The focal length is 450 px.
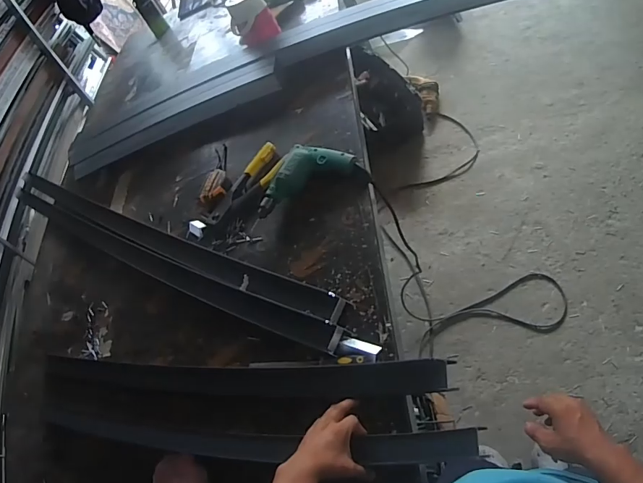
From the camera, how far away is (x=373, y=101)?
80.48 inches

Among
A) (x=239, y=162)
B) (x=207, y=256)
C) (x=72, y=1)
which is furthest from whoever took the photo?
(x=72, y=1)

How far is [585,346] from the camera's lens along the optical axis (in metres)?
1.215

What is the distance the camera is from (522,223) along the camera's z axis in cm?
150.4

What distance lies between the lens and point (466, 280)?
149.3 cm

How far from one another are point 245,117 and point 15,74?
1508 mm

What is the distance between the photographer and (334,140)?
1.012 meters

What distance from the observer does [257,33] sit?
4.236 ft

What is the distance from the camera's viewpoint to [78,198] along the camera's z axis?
1387 millimetres

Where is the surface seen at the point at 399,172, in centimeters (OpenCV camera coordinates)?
(31.7, -28.1, 179.8)

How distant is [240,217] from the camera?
0.989 meters

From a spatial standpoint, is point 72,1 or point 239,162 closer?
point 239,162

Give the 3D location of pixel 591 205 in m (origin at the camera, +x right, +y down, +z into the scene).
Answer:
(0.970, -0.111, 1.399)

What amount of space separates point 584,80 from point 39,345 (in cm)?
233.1

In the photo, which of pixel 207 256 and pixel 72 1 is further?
pixel 72 1

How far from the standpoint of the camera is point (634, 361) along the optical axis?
44.63 inches

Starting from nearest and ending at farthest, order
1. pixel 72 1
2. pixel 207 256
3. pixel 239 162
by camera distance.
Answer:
1. pixel 207 256
2. pixel 239 162
3. pixel 72 1

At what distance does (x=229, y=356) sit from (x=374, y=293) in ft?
1.006

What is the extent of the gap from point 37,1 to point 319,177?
2.278m

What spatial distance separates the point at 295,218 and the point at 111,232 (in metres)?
0.597

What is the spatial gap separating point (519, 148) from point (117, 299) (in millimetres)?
1548

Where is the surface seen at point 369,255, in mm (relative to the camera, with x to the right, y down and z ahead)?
(86, 26, 806)
